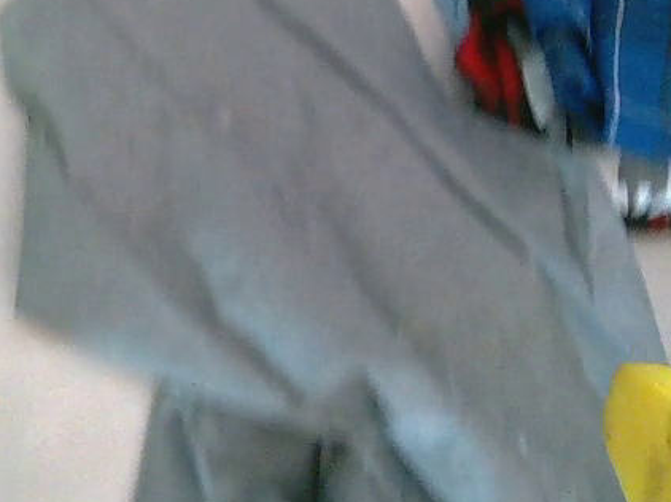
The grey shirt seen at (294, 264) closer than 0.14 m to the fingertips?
no
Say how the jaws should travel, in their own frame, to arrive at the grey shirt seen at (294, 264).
0.006 m right, then 0.152 m down, then 0.256 m forward
